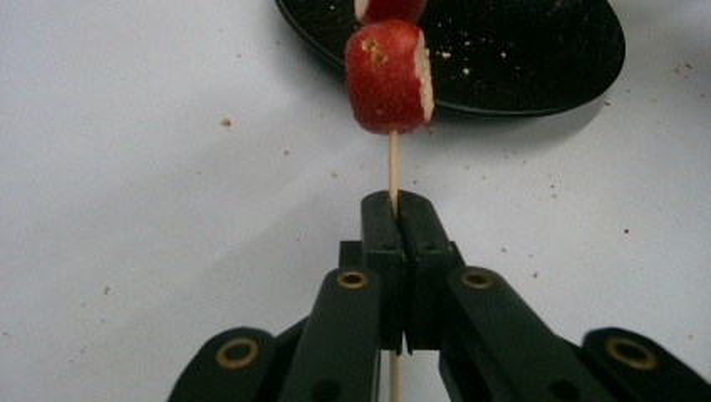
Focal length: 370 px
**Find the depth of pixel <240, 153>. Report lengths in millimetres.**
Somewhere near 159 millimetres.

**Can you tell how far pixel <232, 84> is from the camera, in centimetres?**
It's roughly 18 centimetres from the lens.

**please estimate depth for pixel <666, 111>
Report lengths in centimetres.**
Pixel <666, 111> sits about 21 centimetres away.

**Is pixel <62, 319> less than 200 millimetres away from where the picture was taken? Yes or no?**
yes

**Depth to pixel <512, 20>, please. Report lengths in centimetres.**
Approximately 23 centimetres.

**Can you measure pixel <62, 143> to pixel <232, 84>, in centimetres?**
They're about 8 centimetres apart.

